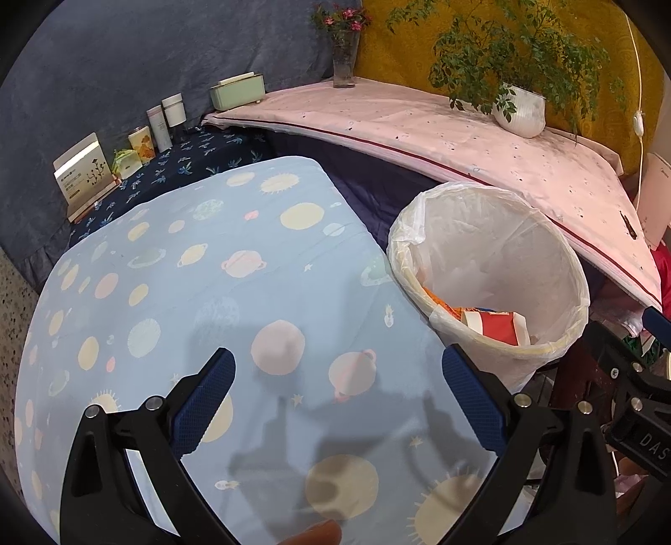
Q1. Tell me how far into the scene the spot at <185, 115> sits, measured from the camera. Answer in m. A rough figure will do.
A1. roughly 0.74m

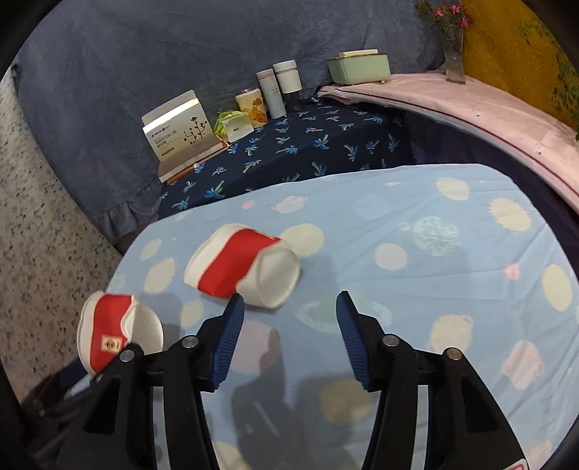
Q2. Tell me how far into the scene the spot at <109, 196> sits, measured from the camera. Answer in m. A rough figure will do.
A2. roughly 0.58m

